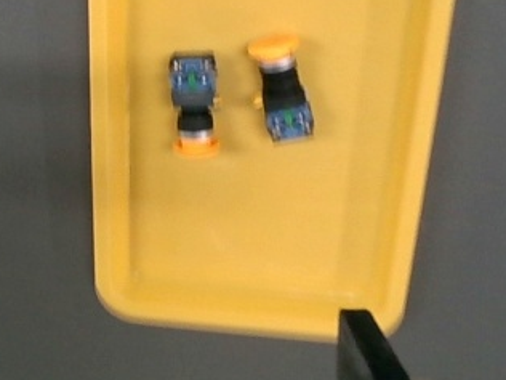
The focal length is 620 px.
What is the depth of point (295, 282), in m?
0.56
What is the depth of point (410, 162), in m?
0.48
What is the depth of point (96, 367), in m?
0.61
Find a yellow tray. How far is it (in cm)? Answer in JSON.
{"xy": [265, 238], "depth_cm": 54.6}
